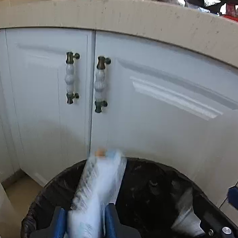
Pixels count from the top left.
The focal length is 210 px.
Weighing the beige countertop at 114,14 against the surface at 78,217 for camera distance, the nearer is the surface at 78,217.
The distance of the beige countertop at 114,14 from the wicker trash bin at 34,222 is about 32.8 centimetres.
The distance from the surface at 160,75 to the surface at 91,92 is 16.2 centimetres.
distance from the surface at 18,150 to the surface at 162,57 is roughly 69.2 centimetres
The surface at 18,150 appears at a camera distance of 76.6 centimetres.
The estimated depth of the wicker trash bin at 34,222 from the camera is 20.9 centimetres.
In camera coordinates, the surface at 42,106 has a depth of 55.0 centimetres.
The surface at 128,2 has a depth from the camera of 28.5 centimetres.
